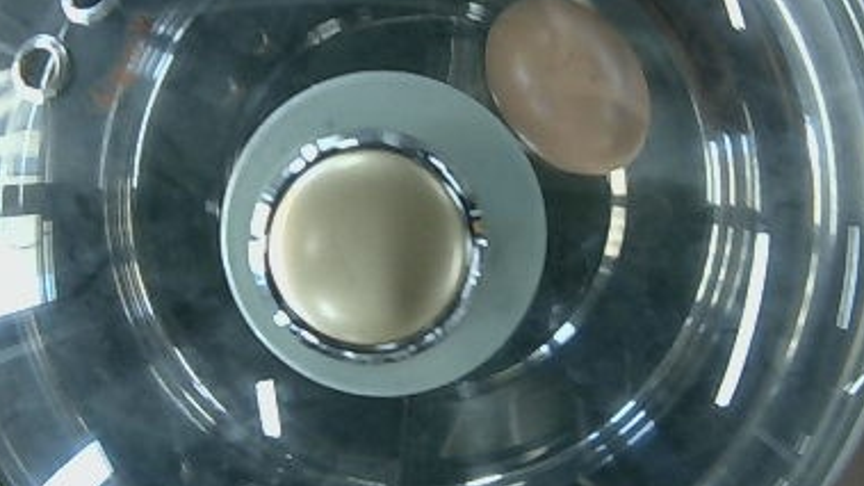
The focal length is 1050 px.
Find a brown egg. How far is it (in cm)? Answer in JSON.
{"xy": [566, 78], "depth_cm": 29.1}
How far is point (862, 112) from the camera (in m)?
0.246
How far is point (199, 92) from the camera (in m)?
0.284
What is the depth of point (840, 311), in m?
0.257
